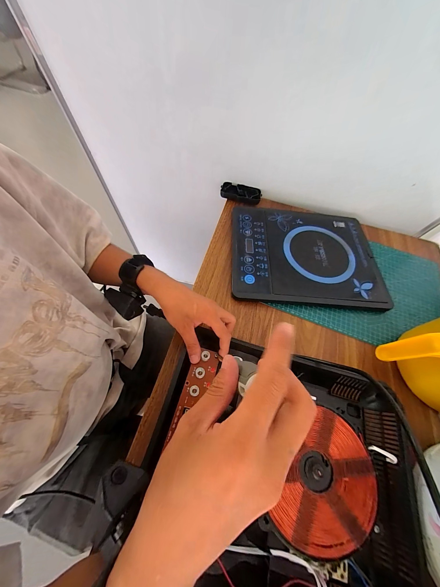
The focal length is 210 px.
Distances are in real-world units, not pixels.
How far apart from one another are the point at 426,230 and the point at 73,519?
1.04 meters

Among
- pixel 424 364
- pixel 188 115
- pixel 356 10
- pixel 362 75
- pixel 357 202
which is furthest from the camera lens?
pixel 357 202

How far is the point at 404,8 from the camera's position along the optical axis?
0.689ft

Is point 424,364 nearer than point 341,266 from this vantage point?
Yes

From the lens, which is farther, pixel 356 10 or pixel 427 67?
pixel 427 67

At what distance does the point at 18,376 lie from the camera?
0.704 ft

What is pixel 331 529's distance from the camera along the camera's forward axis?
0.802 feet

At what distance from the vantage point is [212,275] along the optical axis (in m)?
0.46

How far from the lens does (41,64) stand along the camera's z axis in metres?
0.46

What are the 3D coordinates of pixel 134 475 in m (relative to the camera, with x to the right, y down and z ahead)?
(-0.068, 0.146, 0.167)

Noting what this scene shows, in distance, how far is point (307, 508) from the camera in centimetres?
25.1

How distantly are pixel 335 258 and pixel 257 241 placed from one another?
0.19m

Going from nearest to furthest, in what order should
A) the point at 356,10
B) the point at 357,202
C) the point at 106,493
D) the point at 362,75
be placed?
the point at 106,493 → the point at 356,10 → the point at 362,75 → the point at 357,202

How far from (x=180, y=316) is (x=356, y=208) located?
1.954 ft

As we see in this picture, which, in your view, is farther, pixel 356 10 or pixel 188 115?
pixel 188 115

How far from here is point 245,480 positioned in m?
0.11

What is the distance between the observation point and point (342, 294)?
1.455 feet

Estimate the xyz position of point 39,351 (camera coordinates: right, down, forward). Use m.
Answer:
(-0.194, 0.063, 0.223)

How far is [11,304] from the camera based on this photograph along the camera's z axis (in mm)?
193

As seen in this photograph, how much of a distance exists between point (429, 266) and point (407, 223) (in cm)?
14.1

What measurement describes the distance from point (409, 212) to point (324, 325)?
1.411ft

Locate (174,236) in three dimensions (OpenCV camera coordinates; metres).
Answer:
(-0.195, -0.245, 0.892)

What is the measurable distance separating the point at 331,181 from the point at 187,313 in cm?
51.3
